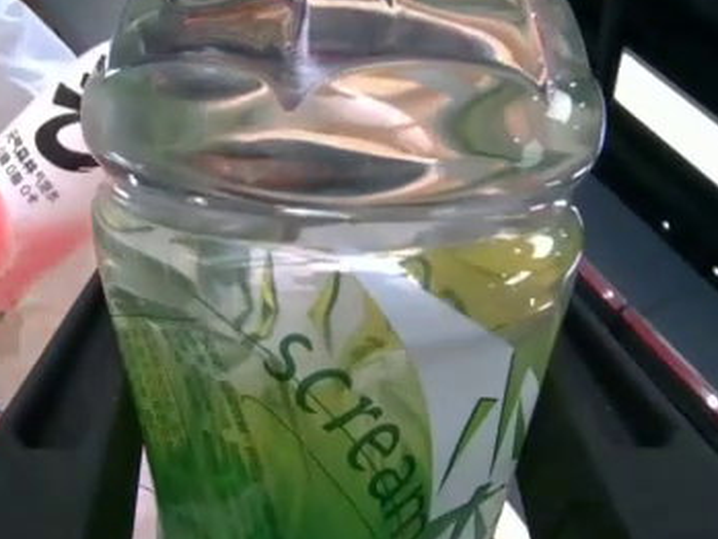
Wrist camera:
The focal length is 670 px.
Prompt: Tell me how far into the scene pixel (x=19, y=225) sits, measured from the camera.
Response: 25 cm

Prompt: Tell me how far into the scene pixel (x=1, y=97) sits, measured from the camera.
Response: 30 cm

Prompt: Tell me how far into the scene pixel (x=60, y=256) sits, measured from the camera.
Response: 27 cm

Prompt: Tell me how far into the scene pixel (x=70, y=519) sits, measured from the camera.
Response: 7 cm

